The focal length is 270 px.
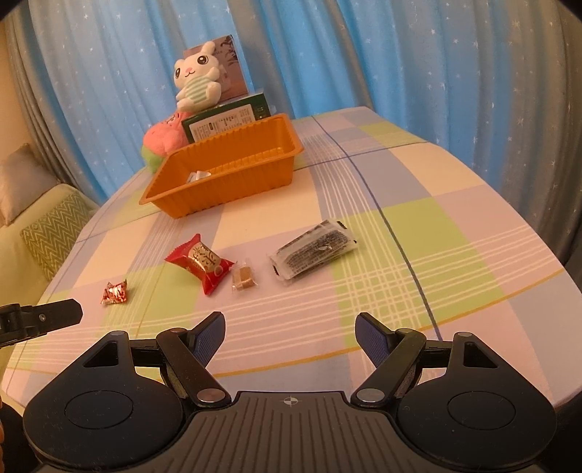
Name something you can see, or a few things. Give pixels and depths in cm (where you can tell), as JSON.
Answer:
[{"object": "orange tray", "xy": [232, 189], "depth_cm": 40.6}, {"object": "larger red packet", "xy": [201, 264], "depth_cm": 27.5}, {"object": "red foil candy", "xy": [115, 292], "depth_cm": 29.9}, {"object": "dark clear-wrapped packet", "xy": [314, 251]}]

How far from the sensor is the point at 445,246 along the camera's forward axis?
0.799 ft

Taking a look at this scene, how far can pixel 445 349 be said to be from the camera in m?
0.08

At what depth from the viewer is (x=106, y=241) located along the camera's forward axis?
0.46m

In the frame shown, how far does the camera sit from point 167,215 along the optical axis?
43.1 cm

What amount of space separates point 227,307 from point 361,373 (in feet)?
0.47

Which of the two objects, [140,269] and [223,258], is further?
[140,269]

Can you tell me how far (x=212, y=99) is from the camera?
0.54 metres

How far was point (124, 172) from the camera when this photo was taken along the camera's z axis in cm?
117.8

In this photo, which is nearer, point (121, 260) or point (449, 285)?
point (449, 285)

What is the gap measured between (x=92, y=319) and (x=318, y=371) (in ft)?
1.02

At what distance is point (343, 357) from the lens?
0.19m

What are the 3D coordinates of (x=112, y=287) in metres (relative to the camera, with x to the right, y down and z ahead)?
(-0.237, 0.048, 0.302)

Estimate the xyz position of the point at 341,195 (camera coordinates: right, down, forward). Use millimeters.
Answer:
(68, -77, 362)

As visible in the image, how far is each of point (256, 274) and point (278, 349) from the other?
0.316ft

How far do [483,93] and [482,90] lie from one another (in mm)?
12

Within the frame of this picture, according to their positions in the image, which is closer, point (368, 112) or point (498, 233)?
point (498, 233)

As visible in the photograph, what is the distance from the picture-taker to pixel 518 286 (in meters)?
0.18
